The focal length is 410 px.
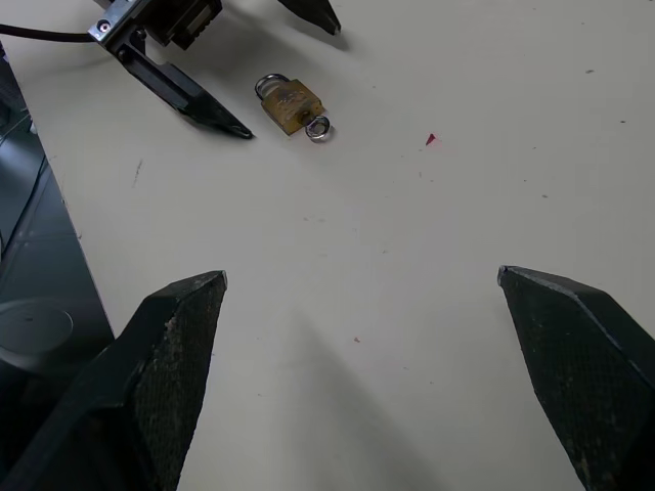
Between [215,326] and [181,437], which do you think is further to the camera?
[215,326]

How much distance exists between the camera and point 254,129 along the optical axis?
21.1 cm

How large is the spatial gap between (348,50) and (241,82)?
0.06 m

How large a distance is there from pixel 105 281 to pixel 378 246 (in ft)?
0.42

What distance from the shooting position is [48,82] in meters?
0.27

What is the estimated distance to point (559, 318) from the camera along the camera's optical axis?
7.7 cm

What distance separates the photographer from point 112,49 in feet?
0.68

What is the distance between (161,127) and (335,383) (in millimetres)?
172

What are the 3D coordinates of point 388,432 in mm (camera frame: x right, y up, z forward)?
(22, -62, 132)

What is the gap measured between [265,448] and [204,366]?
0.07 metres

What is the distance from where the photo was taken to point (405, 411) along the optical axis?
5.23 inches

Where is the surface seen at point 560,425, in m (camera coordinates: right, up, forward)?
(0.046, -0.035, 0.077)

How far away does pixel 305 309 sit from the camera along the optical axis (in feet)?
0.52

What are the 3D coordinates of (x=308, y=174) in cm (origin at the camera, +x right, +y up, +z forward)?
(-0.6, 3.4, 19.1)

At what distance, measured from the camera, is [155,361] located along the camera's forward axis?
0.06 meters

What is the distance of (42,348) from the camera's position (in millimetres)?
311

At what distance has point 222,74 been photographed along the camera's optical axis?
23.5cm

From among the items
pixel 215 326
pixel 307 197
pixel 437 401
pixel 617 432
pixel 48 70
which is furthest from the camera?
pixel 48 70

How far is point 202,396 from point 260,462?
0.06 meters

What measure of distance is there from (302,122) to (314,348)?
114 millimetres

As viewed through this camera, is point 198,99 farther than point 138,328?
Yes

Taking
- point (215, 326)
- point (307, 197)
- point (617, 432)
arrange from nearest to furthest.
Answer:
point (617, 432)
point (215, 326)
point (307, 197)

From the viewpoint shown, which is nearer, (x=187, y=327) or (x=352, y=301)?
(x=187, y=327)
